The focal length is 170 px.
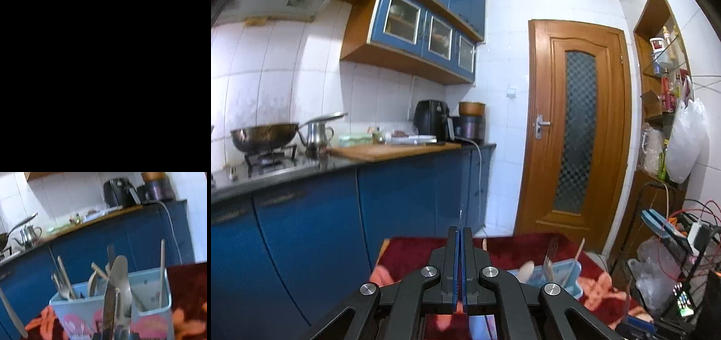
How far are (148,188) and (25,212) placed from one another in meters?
1.01

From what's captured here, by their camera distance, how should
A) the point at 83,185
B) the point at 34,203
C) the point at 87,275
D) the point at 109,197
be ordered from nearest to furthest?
the point at 87,275 → the point at 34,203 → the point at 109,197 → the point at 83,185

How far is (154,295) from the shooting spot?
26.7 cm

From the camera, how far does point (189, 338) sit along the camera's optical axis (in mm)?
240

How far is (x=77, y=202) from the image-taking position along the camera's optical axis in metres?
1.43

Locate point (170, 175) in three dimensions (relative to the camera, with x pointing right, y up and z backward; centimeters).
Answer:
(60.1, 79.3, -142.3)

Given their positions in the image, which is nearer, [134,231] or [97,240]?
[97,240]

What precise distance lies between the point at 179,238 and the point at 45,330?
51.65 inches

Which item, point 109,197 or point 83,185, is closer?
point 109,197

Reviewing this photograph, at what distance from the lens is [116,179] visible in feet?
4.15

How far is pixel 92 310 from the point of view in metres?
0.24

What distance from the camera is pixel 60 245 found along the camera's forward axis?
84.4 cm

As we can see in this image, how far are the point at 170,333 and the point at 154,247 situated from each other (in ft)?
3.40

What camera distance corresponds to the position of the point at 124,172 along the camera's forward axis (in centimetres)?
168.8

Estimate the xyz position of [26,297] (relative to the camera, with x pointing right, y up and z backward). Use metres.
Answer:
(-0.368, -0.181, -0.747)

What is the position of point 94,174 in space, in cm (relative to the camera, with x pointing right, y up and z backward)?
(-9.6, 78.3, -150.6)

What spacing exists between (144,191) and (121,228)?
61.6cm

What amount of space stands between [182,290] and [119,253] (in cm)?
68.8

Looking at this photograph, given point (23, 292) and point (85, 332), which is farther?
point (23, 292)

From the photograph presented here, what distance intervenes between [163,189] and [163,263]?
132.0 centimetres

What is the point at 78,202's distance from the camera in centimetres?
143.3

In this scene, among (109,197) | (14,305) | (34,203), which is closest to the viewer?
(14,305)

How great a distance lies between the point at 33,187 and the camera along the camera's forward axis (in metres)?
1.23
